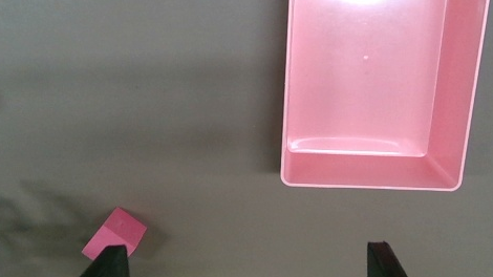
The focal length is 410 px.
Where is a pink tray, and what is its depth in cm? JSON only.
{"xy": [388, 7], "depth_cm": 58.2}
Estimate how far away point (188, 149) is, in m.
0.633
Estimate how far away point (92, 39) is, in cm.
59.3
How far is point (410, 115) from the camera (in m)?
0.619
